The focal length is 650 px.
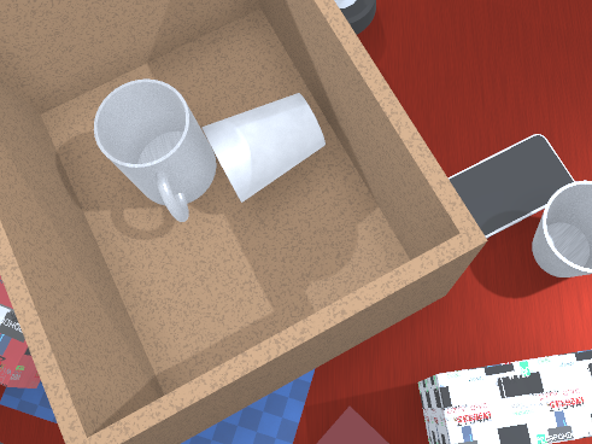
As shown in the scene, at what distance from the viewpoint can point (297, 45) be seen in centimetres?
64.6

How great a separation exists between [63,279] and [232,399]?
0.540 feet

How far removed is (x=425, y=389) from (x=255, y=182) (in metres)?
0.248

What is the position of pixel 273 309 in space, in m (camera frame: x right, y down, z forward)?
(-0.022, 0.087, 0.647)

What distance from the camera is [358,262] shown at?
65.2 cm

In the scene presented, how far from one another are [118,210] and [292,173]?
0.612 ft

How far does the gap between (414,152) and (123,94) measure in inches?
11.82

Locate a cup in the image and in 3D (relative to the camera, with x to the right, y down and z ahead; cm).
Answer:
(586,231), at (29.1, 0.9, 63.1)

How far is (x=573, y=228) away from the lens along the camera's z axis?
2.100 feet

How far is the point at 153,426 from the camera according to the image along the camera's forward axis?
42.0 cm

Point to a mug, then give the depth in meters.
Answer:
(148, 135), 0.695 meters

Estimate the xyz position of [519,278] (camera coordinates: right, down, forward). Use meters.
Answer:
(0.223, 0.056, 0.636)

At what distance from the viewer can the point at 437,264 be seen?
42.6 cm

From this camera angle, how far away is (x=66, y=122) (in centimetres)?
72.6

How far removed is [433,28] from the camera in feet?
2.368

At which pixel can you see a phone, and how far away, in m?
(511,183), 0.655 m

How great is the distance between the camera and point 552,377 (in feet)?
1.500
